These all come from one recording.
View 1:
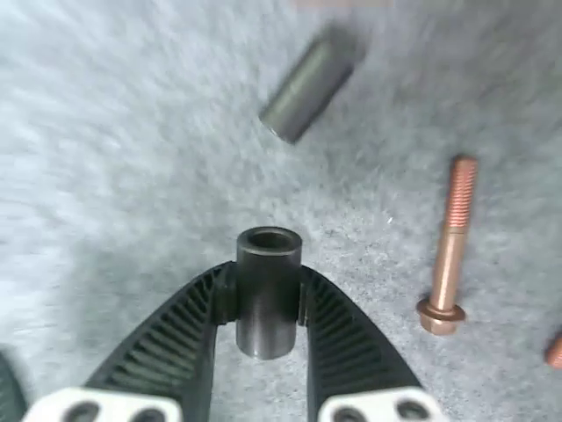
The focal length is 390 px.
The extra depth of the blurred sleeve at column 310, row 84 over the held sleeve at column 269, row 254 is three centimetres.
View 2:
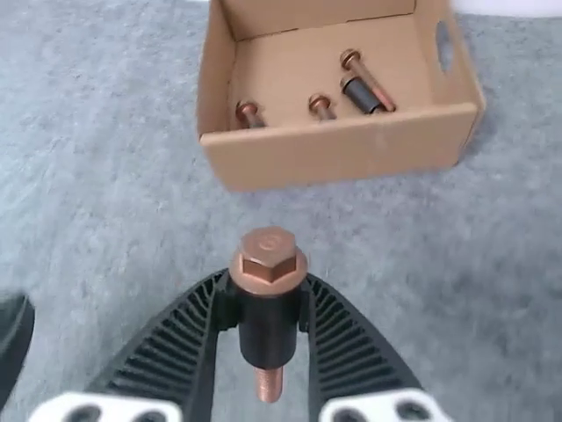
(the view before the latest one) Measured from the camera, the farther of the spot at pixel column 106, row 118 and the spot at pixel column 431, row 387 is the spot at pixel column 431, row 387.
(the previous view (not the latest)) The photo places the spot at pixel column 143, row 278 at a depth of nineteen centimetres.
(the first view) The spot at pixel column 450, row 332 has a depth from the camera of seventeen centimetres.
